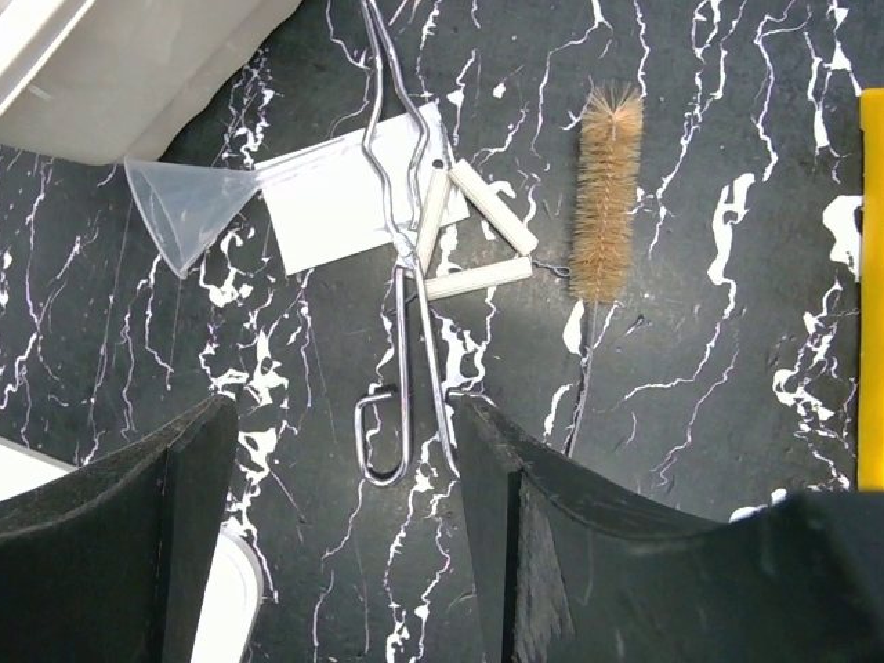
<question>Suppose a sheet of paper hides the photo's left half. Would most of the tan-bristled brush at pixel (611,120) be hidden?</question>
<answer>no</answer>
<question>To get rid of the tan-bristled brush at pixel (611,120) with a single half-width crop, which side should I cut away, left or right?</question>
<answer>right</answer>
